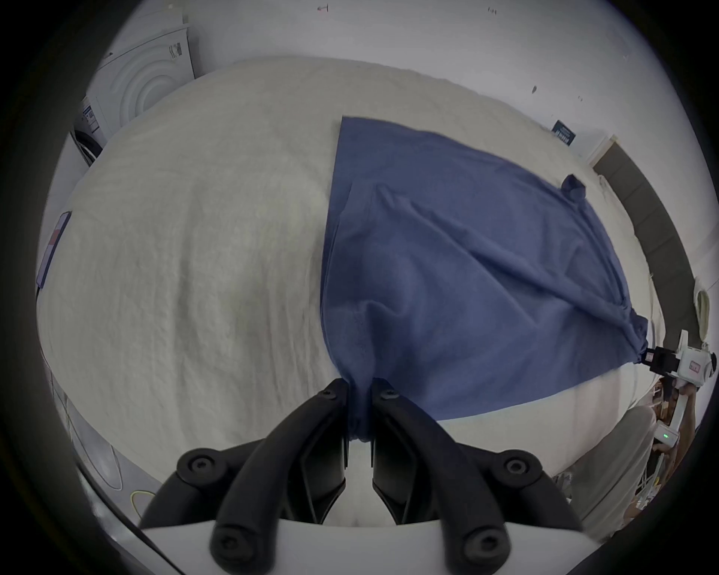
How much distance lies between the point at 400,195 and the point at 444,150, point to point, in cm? ~11.8 centimetres
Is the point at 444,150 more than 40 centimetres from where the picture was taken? no
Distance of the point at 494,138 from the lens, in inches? ~11.1 inches
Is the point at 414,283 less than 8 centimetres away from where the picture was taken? no
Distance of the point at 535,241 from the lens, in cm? ~18.6 centimetres
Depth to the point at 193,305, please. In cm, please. ~11.8 centimetres
